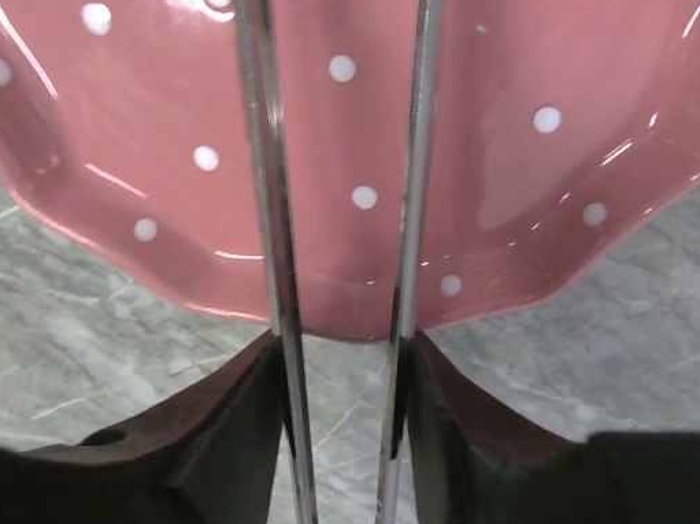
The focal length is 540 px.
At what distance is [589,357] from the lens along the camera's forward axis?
6.96 inches

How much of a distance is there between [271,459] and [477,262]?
0.241 feet

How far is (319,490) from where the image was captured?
0.224 meters

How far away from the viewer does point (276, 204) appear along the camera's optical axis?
0.133 meters

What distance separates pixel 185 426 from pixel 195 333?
0.112 metres

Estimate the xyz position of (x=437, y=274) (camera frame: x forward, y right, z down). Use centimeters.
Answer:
(15.0, 2.4, 0.3)

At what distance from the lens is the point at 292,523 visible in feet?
0.782

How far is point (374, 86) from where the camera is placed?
0.432ft

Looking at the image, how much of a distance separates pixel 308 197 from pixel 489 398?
0.077 m

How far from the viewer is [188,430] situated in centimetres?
7.9

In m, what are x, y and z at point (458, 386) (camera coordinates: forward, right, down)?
(0.100, 0.020, 0.023)

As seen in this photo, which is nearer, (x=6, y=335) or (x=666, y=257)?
(x=666, y=257)

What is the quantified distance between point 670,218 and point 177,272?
0.141 meters

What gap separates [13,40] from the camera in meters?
0.135

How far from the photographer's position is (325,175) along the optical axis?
14.5cm

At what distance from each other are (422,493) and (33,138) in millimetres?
130

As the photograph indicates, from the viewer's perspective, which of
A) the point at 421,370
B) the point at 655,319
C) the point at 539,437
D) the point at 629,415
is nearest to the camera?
the point at 539,437

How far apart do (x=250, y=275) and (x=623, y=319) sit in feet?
0.385

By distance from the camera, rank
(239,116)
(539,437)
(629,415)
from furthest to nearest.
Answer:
(629,415), (239,116), (539,437)

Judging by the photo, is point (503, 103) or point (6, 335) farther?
point (6, 335)

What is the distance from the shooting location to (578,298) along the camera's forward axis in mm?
166

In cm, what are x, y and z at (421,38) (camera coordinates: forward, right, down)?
(12.4, 1.6, -5.1)

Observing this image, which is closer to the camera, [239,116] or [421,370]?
[421,370]
